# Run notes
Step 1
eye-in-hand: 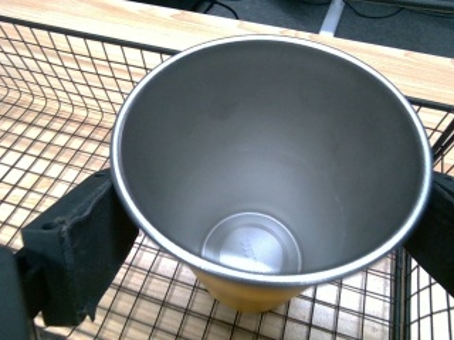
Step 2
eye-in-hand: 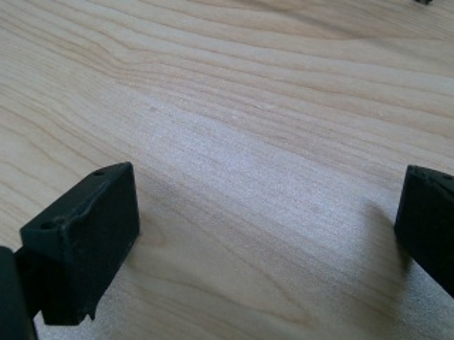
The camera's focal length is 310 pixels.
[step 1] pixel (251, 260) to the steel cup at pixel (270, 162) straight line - 2.0 inches
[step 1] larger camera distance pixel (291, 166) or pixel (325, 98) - pixel (291, 166)
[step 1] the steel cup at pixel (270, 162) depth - 5.6 inches
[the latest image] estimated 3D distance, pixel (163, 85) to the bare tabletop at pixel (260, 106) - 1.6 inches
